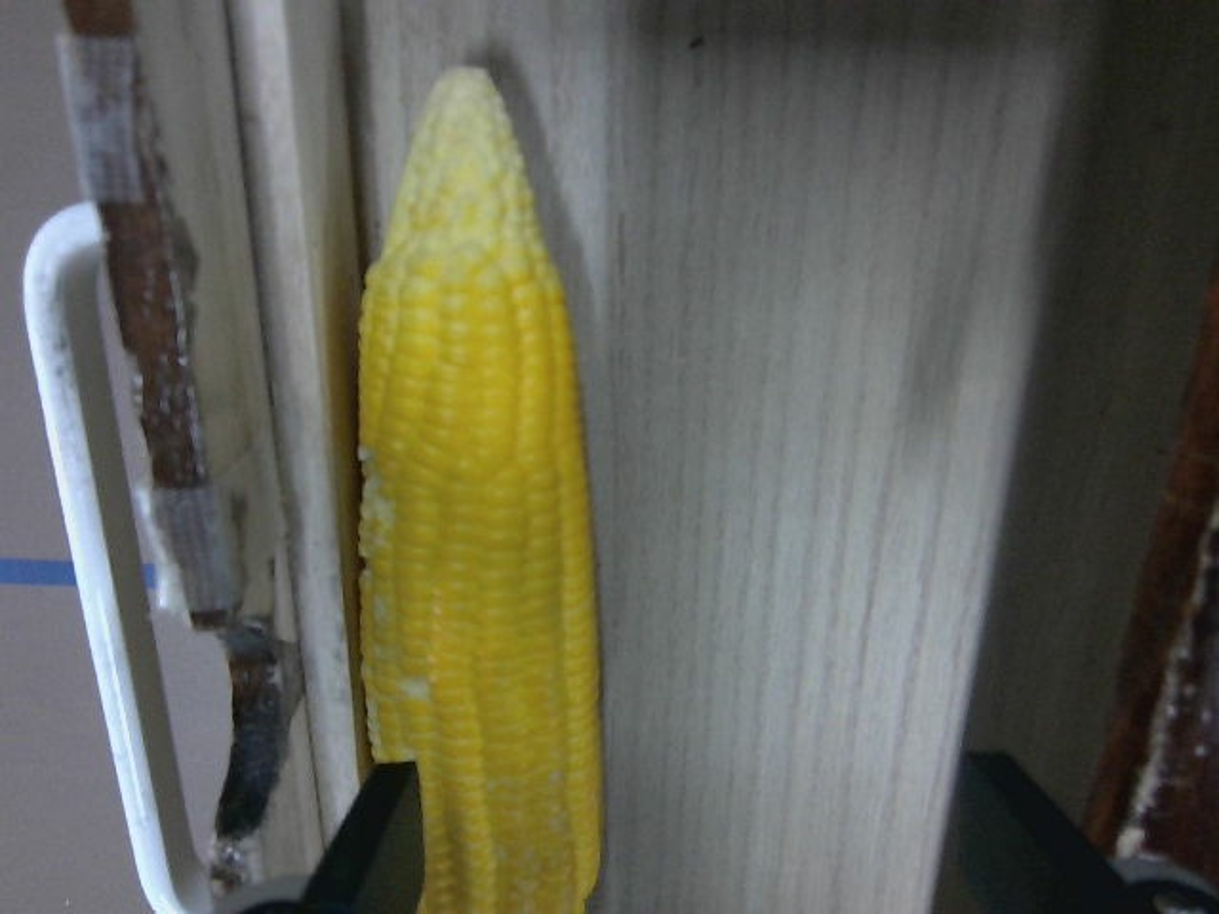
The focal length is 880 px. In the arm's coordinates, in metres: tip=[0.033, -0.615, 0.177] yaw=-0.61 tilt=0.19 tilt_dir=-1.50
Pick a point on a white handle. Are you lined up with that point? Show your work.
White handle: pixel (65, 252)
Going straight down, the gripper lands at: (632, 617)
Error right in the picture ~ -0.104 m
Error up in the picture ~ 0.095 m
Picture right, in the arm's axes = (cos(yaw), sin(yaw)) = (cos(-0.61), sin(-0.61)) = (0.820, -0.573)
Picture up, in the arm's axes = (-sin(yaw), cos(yaw)) = (0.573, 0.820)
Move = error right * picture right + error up * picture up = -0.104 * (0.820, -0.573) + 0.095 * (0.573, 0.820) = (-0.031, 0.137) m
Target = tip + move = (0.033, -0.615) + (-0.031, 0.137) = (0.002, -0.478) m
Distance to move = sqrt((-0.031)**2 + 0.137**2) = 0.140 m
Lined up (within 0.02 m)? 0.140 >= 0.02, so no
